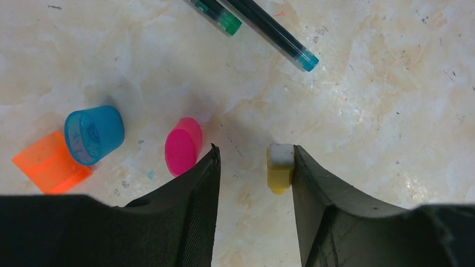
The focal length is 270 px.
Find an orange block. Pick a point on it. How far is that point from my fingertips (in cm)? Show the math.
Where the fingertips would meet: pixel (257, 152), depth ≈ 14.9 cm
Orange block: pixel (44, 161), depth ≈ 14.1 cm
Forward = object depth - fingertip depth = 14.1 - 14.9 = -0.8 cm
Right of the fingertips ≈ -11.3 cm
Down from the fingertips ≈ 0.4 cm
Distance = √(forward² + right² + down²) = √((-0.8)² + (-11.3)² + 0.4²) = 11.3 cm
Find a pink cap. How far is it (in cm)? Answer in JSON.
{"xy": [184, 138], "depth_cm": 13.2}
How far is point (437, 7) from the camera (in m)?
0.167
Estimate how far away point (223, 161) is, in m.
0.167
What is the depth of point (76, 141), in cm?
12.7
